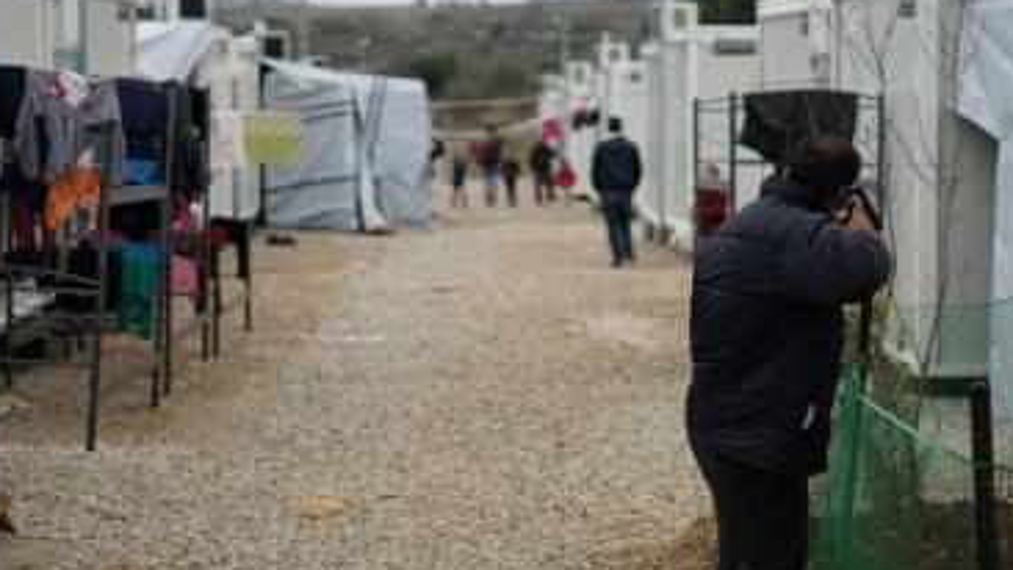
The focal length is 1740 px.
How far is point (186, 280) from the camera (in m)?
12.63
